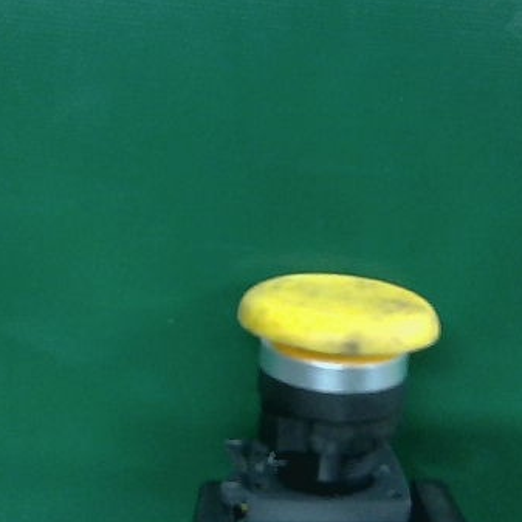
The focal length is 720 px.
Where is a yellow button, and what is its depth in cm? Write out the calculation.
Pixel: (309, 312)
Opposite edges: (239, 315), (436, 315)
Size in pixels = 436 − 239 = 197 px
Actual size ≈ 4.0 cm
Depth = focal length × actual size ÷ size in pixels = 720 × 4.0 ÷ 197 = 14.6 cm
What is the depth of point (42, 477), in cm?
15.3
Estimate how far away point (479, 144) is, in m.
0.147
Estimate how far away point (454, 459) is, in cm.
16.0
